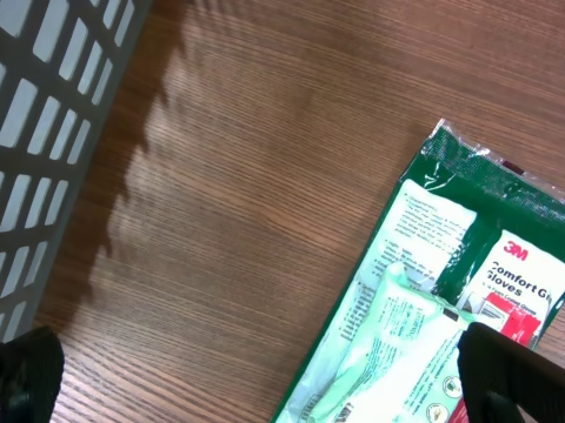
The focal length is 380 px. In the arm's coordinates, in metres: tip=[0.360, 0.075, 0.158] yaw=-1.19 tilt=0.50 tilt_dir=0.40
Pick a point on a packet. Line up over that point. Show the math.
Packet: pixel (489, 234)
Spot straight below the gripper: (260, 271)
Error right in the image ≈ 0.152 m
Error up in the image ≈ 0.027 m
Image right, in the arm's axes = (cos(yaw), sin(yaw)) = (cos(-1.19), sin(-1.19)) = (0.372, -0.928)
Image up, in the arm's axes = (-sin(yaw), cos(yaw)) = (0.928, 0.372)
Move = error right * image right + error up * image up = 0.152 * (0.372, -0.928) + 0.027 * (0.928, 0.372) = (0.082, -0.131) m
Goal = tip + move = (0.360, 0.075) + (0.082, -0.131) = (0.442, -0.056) m
Distance to move = sqrt(0.082^2 + (-0.131)^2) = 0.155 m
Lined up before the move (within 0.02 m)? 0.155 >= 0.02, so no
